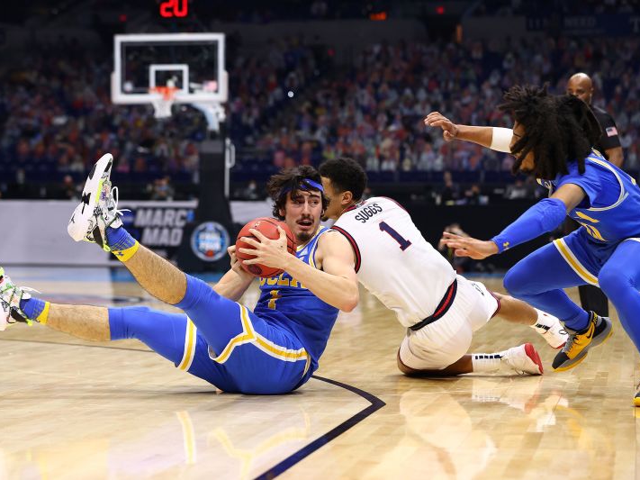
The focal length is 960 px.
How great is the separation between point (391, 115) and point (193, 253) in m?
7.31

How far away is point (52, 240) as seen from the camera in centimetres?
1734

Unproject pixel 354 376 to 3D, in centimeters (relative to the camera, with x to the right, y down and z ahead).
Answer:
(20, 80, 566)

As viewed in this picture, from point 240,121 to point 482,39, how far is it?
601 cm

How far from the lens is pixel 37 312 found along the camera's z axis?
4.60 m

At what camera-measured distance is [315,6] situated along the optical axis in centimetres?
2474

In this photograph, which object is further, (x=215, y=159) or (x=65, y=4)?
(x=65, y=4)

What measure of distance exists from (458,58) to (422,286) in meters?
17.9

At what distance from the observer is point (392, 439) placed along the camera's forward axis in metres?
3.88

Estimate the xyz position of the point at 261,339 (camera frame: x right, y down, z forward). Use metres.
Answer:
(-0.28, 0.47, 4.57)

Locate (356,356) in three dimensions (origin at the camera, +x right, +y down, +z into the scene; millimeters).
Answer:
(249, 802, 6647)

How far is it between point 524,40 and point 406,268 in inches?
707

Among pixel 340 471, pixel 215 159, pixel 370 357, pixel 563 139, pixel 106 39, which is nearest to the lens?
pixel 340 471

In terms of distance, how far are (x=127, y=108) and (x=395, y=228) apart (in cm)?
1844

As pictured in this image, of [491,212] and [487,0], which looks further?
[487,0]

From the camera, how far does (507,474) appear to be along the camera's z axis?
3337 millimetres

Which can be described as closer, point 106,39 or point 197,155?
point 197,155

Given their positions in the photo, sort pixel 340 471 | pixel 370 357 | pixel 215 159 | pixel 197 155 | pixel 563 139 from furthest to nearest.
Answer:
pixel 197 155
pixel 215 159
pixel 370 357
pixel 563 139
pixel 340 471

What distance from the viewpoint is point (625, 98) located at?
19903 millimetres

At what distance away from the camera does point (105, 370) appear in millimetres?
5905

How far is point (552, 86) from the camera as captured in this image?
67.9 ft

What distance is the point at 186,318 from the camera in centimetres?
476

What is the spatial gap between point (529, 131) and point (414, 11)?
19936 millimetres
